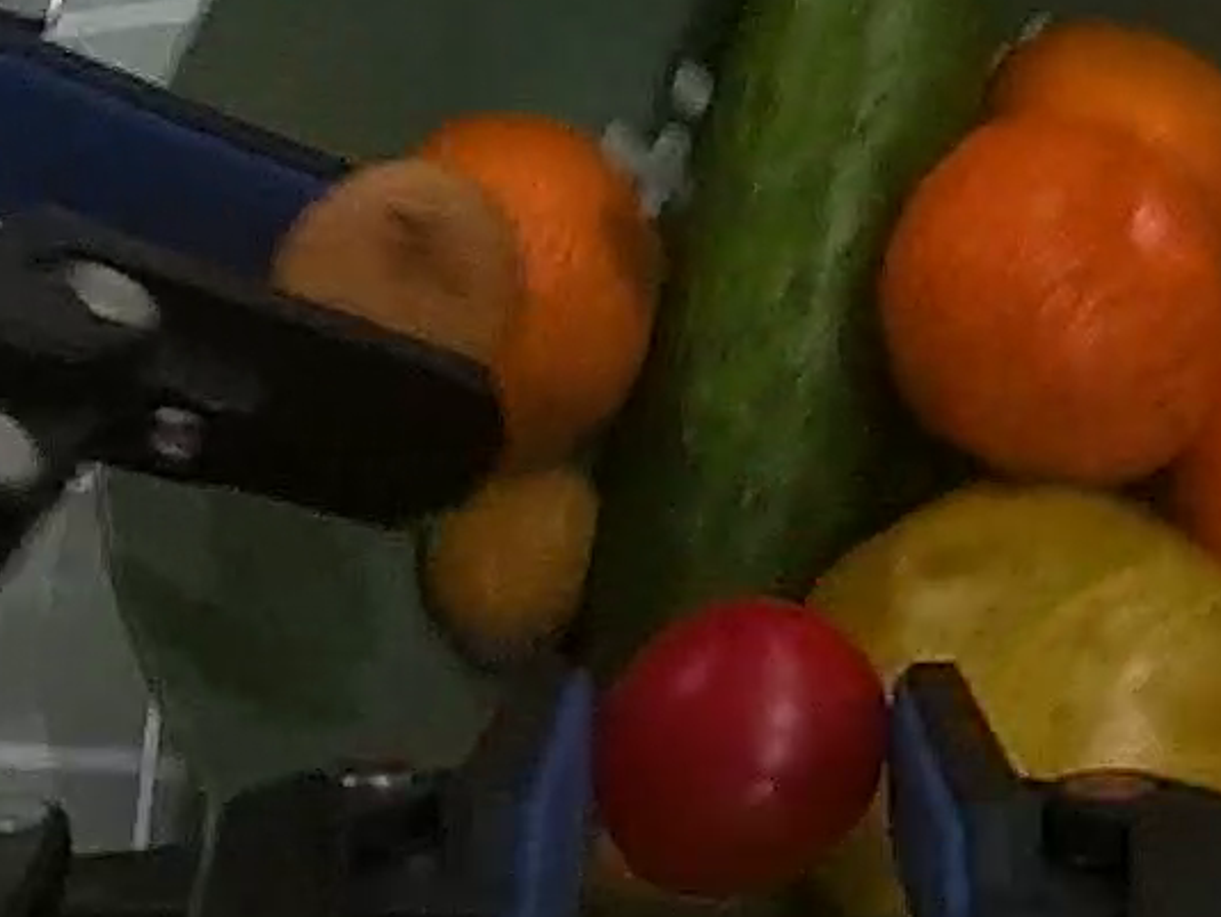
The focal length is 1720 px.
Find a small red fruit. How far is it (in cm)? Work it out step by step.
Location: (739, 742)
Edge pixels: (740, 600), (740, 899)
Span in pixels = 899 − 600 = 299 px
Real span ≈ 2.6 cm
Distance = focal length × real span ÷ span in pixels = 1720 × 2.6 ÷ 299 = 15.0 cm
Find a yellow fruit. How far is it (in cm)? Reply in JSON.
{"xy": [1094, 634], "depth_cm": 17.9}
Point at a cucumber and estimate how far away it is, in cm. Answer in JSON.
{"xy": [842, 154], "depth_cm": 22.6}
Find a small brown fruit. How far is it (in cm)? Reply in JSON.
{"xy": [408, 257], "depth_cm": 16.2}
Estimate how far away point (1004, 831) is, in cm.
10.6
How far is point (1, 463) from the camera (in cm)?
9.5
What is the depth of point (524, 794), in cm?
10.8
